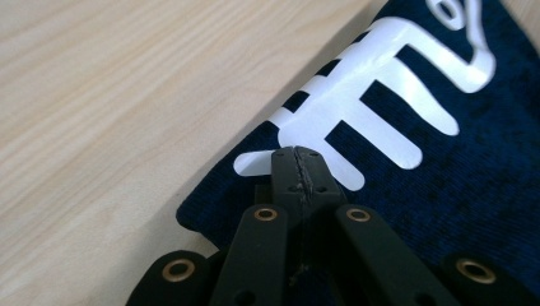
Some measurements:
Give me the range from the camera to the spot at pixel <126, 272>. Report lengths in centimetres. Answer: I'd say 11.8 centimetres.
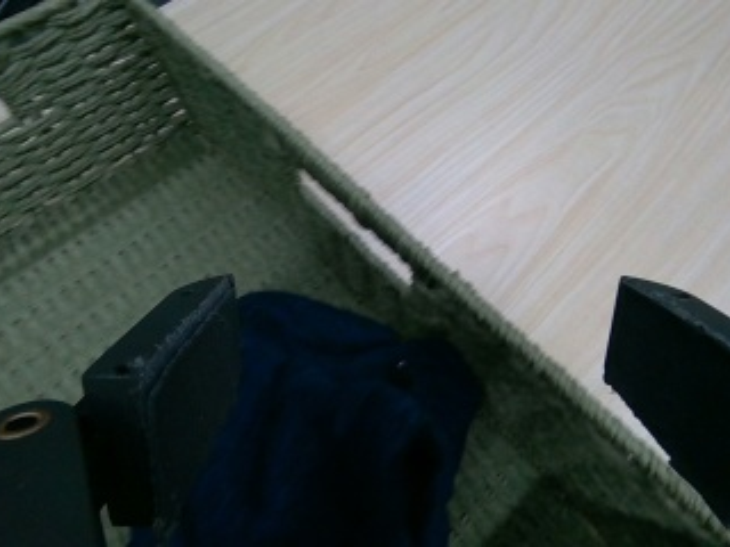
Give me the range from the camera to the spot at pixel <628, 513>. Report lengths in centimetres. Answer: I'd say 18.8 centimetres.
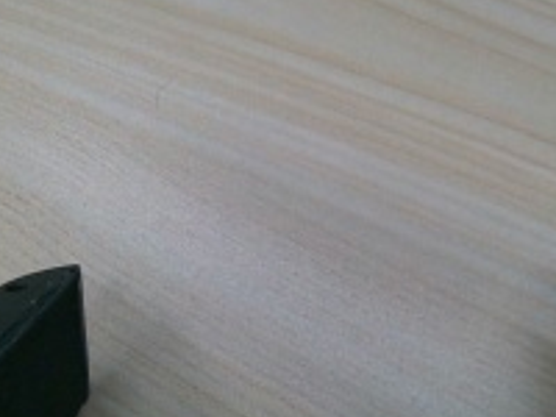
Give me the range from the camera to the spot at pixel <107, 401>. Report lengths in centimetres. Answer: I'd say 9.9 centimetres.
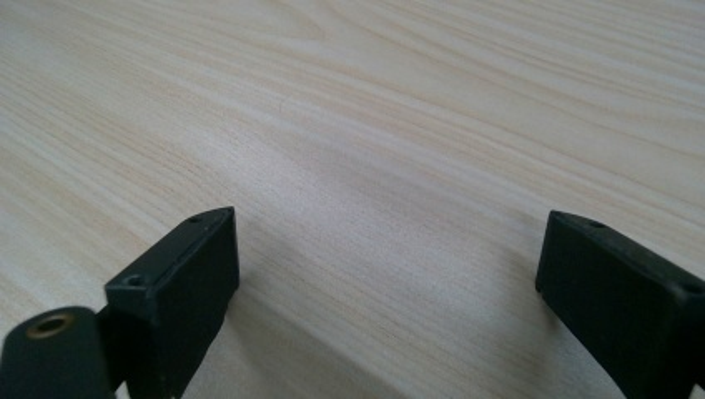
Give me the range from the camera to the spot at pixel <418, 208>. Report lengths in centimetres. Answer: I'd say 11.3 centimetres.
